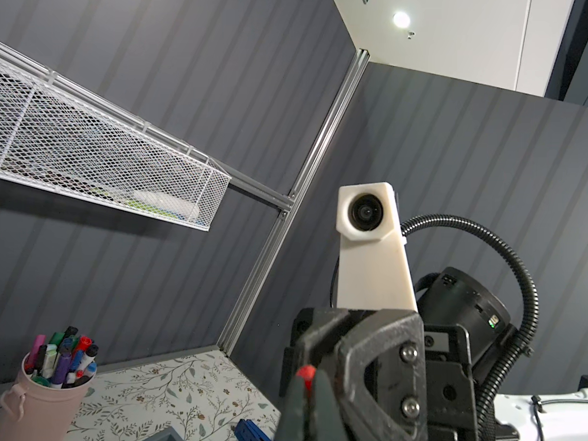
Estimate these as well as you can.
Q1. From the point at (151, 207), how far is the sleeve seen at (305, 373) (mm)? A rough figure will do. Just the number.
A1. 478

Q2. Along the viewing direction, how far away is the point at (242, 147) (mm)? A rough figure will do. Just the number.
A2. 772

Q3. Am I right that the point at (151, 207) is closer to the camera than the sleeve seen at (305, 373), or not? Return a boolean.
A3. False

Q4. Is the point at (60, 31) more remote from the camera than the point at (209, 130)? Return a boolean.
A4. False

Q5. the point at (191, 371) or the point at (127, 421) nearer to camera
A5. point at (127, 421)

Q6. What is the depth value of the point at (5, 116) (mm)? A rough figure will do. Just the number.
A6. 363

Q7. So how far is the point at (242, 147) from the point at (191, 371) (mm)? A rough figure will do. Just the number.
A7. 536

